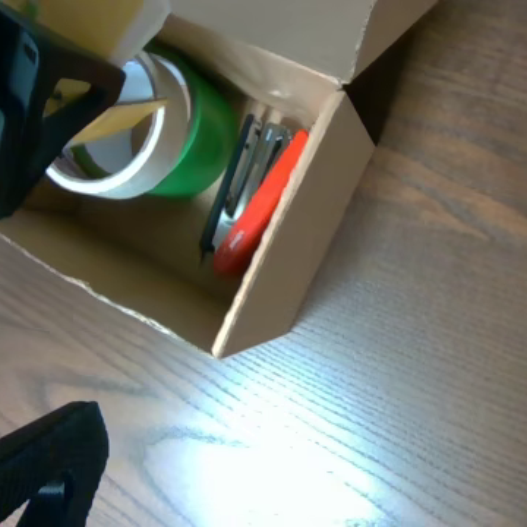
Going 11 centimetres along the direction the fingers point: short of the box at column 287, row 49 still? yep
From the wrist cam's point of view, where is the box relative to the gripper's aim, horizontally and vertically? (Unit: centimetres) 1.8 centimetres left, then 7.0 centimetres up
